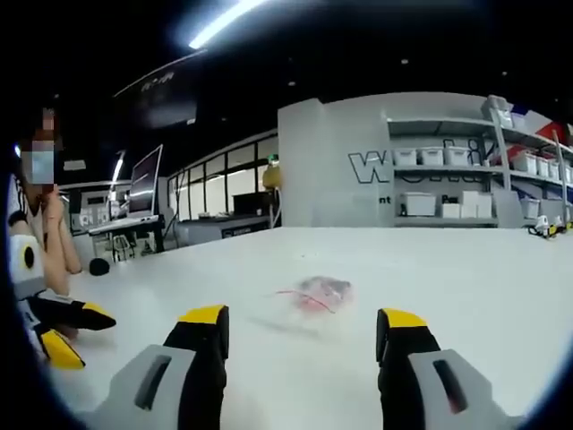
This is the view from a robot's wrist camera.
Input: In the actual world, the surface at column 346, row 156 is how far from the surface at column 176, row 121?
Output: roughly 97.6 inches
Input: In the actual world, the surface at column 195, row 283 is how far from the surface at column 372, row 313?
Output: roughly 12.3 inches
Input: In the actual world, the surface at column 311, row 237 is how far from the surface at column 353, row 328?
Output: roughly 23.1 inches
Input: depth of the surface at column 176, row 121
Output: 18.6 inches from the camera.
